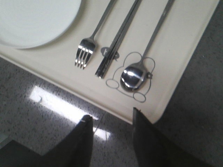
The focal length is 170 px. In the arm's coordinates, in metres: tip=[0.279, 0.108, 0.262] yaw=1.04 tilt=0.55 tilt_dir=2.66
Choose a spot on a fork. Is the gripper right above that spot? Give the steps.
Fork: pixel (87, 48)
Spot straight below the gripper: (117, 118)
Gap right in the image ≈ -0.044 m
Gap up in the image ≈ 0.108 m
Image right, in the arm's axes = (cos(yaw), sin(yaw)) = (cos(1.04), sin(1.04)) = (0.506, 0.862)
Image up, in the arm's axes = (-sin(yaw), cos(yaw)) = (-0.862, 0.506)
Move = gap right × image right + gap up × image up = -0.044 × (0.506, 0.862) + 0.108 × (-0.862, 0.506) = (-0.115, 0.017) m
New position = tip + move = (0.279, 0.108) + (-0.115, 0.017) = (0.164, 0.125) m
Distance to move = √((-0.115)² + 0.017²) = 0.116 m
Lined up (within 0.02 m)? 0.116 ≥ 0.02, so no
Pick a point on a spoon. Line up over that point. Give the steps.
Spoon: pixel (134, 76)
Spot straight below the gripper: (117, 118)
Gap right in the image ≈ 0.027 m
Gap up in the image ≈ 0.061 m
Image right, in the arm's axes = (cos(yaw), sin(yaw)) = (cos(1.04), sin(1.04)) = (0.506, 0.862)
Image up, in the arm's axes = (-sin(yaw), cos(yaw)) = (-0.862, 0.506)
Move = gap right × image right + gap up × image up = 0.027 × (0.506, 0.862) + 0.061 × (-0.862, 0.506) = (-0.039, 0.054) m
New position = tip + move = (0.279, 0.108) + (-0.039, 0.054) = (0.240, 0.162) m
Distance to move = √((-0.039)² + 0.054²) = 0.067 m
Lined up to begin with (within 0.02 m)? 0.067 ≥ 0.02, so no
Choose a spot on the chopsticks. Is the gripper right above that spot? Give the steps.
Chopsticks: pixel (116, 41)
Spot straight below the gripper: (117, 118)
Gap right in the image ≈ 0.002 m
Gap up in the image ≈ 0.121 m
Image right, in the arm's axes = (cos(yaw), sin(yaw)) = (cos(1.04), sin(1.04)) = (0.506, 0.862)
Image up, in the arm's axes = (-sin(yaw), cos(yaw)) = (-0.862, 0.506)
Move = gap right × image right + gap up × image up = 0.002 × (0.506, 0.862) + 0.121 × (-0.862, 0.506) = (-0.103, 0.063) m
New position = tip + move = (0.279, 0.108) + (-0.103, 0.063) = (0.176, 0.171) m
Distance to move = √((-0.103)² + 0.063²) = 0.121 m
Lined up (within 0.02 m)? 0.121 ≥ 0.02, so no
